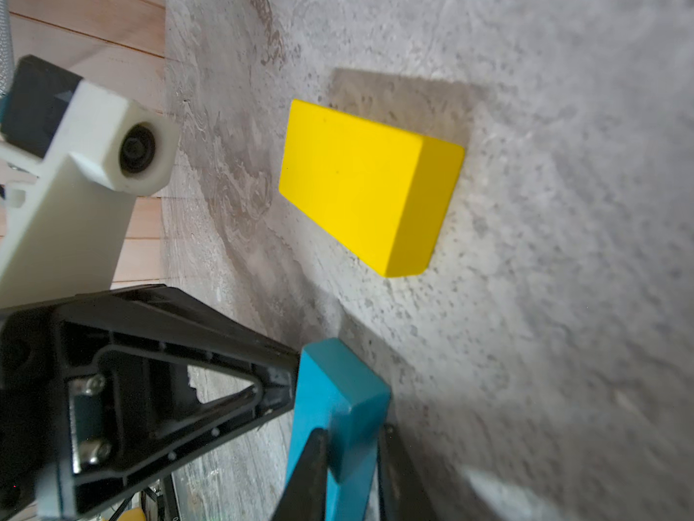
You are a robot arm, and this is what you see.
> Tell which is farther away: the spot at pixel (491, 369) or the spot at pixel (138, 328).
the spot at pixel (138, 328)
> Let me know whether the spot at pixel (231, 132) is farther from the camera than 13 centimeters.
yes
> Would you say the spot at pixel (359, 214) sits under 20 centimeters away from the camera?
yes
